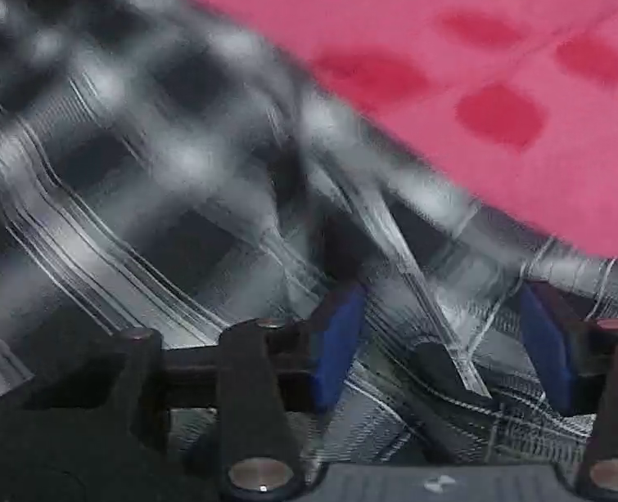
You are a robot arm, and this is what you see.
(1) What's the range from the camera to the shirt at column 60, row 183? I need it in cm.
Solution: About 22.6 cm from the camera.
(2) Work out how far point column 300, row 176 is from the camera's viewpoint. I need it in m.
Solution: About 0.226 m from the camera.
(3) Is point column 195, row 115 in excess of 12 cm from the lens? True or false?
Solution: true
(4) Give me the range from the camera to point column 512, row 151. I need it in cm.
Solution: The depth is 27.4 cm.
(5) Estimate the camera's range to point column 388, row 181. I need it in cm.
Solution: Maybe 22.7 cm.
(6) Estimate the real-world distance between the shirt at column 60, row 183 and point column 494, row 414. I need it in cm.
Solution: My estimate is 17.6 cm.
